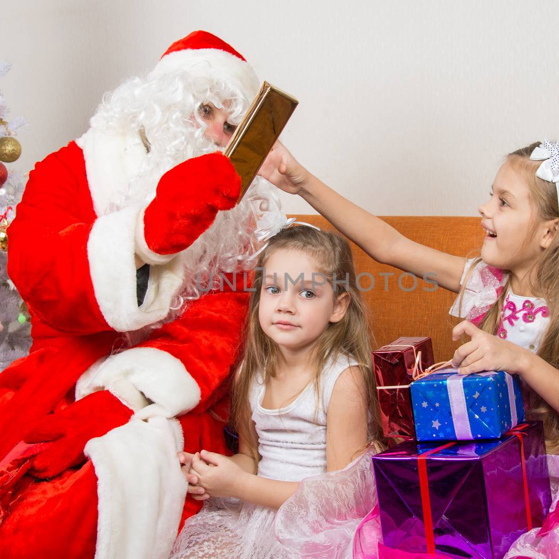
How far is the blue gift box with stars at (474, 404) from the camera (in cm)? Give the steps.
Edges: (412, 408), (524, 402)
True span: about 19.1 cm
Span in pixels = sqrt((524 - 412)^2 + (408 - 402)^2) = 112 px
Focal length: about 730 px
Distance = focal length * true span / span in pixels = 730 * 19.1 / 112 = 124.5 cm
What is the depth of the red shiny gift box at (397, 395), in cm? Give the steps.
Edges: (400, 337), (413, 438)
True span: about 19.3 cm
Span in pixels = sqrt((413 - 400)^2 + (438 - 337)^2) = 102 px
Distance = focal length * true span / span in pixels = 730 * 19.3 / 102 = 138.1 cm
